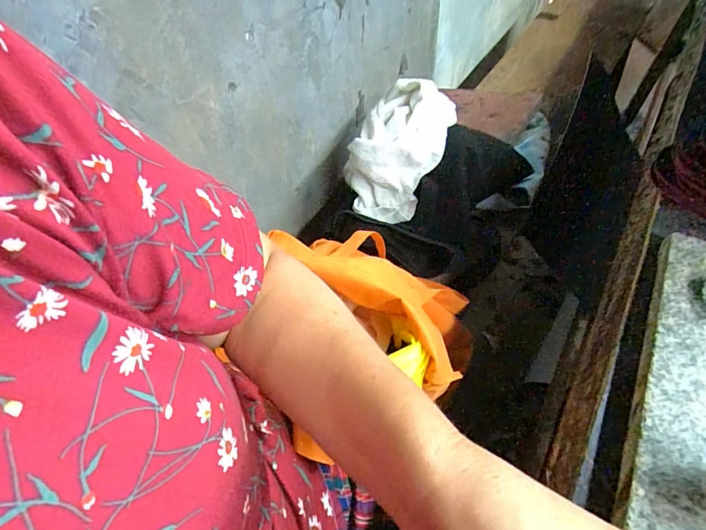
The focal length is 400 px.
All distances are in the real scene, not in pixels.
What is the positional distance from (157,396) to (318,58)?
58.1 cm

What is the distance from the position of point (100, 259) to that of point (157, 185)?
1.71 inches

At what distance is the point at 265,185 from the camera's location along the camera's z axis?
0.635 m

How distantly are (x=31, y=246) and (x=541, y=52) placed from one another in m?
1.155

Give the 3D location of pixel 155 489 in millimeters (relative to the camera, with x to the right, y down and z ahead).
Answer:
(-86, 98, 175)

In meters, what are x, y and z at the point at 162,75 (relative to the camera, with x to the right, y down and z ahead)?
(-0.202, -0.200, 0.427)

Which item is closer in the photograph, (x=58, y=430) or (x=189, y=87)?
(x=58, y=430)

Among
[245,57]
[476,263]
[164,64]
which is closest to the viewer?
[164,64]

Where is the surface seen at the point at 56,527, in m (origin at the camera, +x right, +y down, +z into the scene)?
(-0.103, 0.091, 0.140)

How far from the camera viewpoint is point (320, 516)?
33.0 centimetres

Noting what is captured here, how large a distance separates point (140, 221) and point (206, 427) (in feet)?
0.346

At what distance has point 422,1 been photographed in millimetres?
774

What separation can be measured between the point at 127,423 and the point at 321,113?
610 mm

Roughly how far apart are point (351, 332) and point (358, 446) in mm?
65

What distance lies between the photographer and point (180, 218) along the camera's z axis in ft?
0.647

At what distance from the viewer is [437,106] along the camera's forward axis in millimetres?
647

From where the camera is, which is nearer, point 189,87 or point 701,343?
point 701,343

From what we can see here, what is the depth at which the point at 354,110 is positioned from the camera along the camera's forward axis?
761 mm

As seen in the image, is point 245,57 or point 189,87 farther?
point 245,57

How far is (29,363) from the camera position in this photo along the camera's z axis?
13.6 cm

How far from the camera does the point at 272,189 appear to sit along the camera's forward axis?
0.650 meters

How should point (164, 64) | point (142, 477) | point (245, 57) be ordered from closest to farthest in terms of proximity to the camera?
point (142, 477), point (164, 64), point (245, 57)

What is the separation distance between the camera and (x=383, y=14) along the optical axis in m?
0.725
